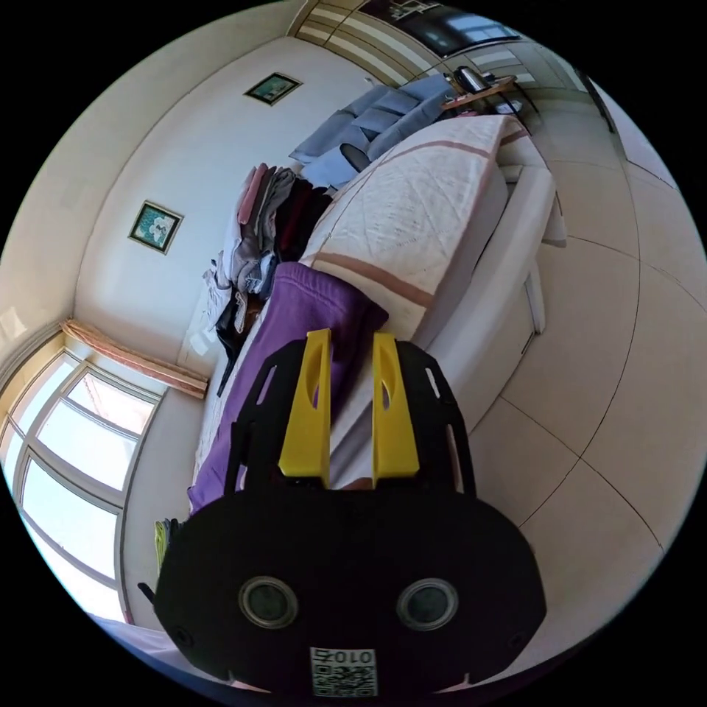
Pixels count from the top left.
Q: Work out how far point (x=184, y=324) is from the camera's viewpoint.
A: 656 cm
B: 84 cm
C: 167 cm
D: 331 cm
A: C: 167 cm
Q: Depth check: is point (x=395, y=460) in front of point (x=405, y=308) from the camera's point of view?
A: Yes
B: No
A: A: Yes
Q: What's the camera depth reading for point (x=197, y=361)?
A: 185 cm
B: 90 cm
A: A: 185 cm
